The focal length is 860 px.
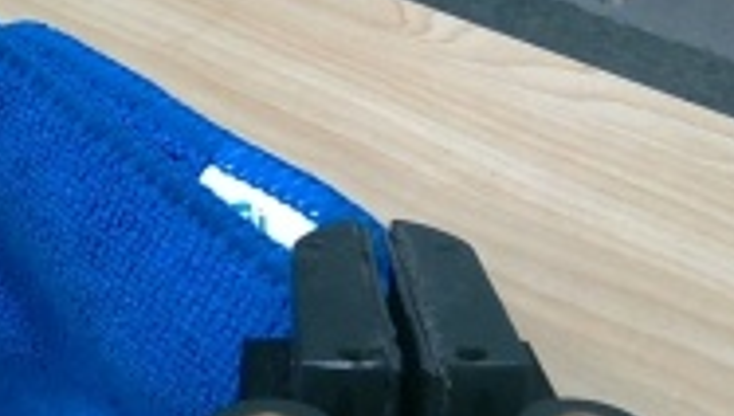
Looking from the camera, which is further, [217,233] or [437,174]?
[437,174]

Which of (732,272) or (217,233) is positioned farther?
(732,272)

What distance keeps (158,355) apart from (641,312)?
0.644 ft

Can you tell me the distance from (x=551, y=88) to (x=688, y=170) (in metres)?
0.066

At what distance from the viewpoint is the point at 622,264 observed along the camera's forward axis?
289mm

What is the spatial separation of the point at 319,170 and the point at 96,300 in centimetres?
19.4

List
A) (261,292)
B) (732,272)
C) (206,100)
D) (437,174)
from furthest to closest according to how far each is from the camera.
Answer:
1. (206,100)
2. (437,174)
3. (732,272)
4. (261,292)

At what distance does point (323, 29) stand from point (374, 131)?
7.6 centimetres

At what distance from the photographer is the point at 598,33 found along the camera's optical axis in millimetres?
1405

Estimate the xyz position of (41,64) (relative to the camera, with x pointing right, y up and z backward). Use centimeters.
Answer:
(-5.5, 2.4, -14.0)

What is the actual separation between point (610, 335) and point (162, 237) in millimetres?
186

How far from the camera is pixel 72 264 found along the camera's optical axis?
133mm

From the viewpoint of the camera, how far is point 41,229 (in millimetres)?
135

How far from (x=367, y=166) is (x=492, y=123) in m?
0.055

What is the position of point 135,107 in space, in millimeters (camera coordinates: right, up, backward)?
(-38, 16, -136)

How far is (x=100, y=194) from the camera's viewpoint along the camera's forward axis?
0.130m

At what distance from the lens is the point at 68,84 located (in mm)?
137

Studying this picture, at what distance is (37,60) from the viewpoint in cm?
14.0

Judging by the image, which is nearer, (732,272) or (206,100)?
(732,272)

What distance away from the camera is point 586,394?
252 mm

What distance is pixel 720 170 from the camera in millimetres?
321

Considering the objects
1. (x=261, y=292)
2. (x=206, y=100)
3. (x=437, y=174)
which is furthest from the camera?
(x=206, y=100)

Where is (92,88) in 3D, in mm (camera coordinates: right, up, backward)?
(-46, 20, -138)
